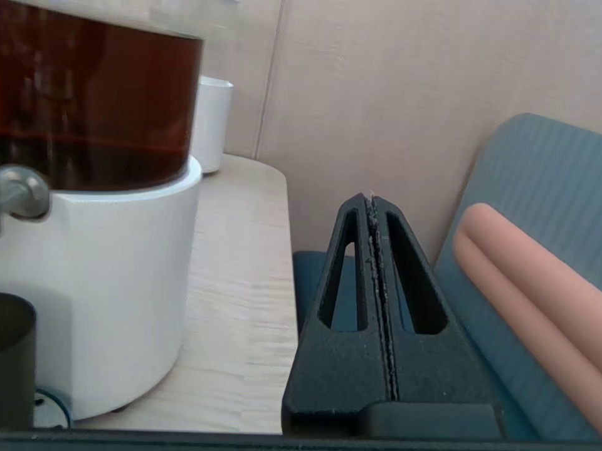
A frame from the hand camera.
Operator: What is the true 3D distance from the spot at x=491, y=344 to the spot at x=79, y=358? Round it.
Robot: 108 cm
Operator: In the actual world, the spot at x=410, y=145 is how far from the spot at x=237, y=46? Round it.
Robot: 63 cm
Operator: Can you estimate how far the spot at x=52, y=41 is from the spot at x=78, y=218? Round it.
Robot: 12 cm
